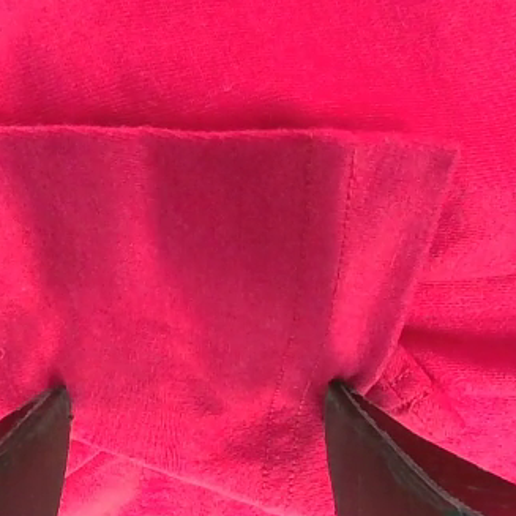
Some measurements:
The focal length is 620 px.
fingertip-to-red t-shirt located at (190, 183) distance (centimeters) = 6
